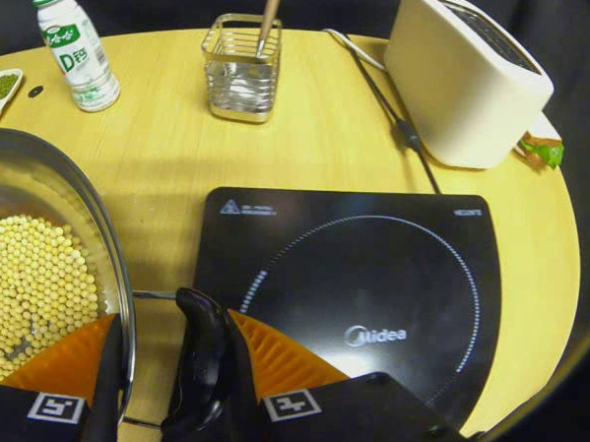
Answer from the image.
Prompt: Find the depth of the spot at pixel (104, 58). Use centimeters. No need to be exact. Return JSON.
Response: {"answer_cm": 28}

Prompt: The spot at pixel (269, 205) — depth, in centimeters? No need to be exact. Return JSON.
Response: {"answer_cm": 26}

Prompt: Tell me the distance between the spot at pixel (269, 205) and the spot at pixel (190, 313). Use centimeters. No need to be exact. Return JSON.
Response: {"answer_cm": 15}

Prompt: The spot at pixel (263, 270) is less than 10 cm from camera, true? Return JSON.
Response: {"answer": false}

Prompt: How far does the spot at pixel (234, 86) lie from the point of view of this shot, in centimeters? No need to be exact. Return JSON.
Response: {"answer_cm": 30}

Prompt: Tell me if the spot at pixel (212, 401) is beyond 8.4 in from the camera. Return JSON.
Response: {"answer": false}

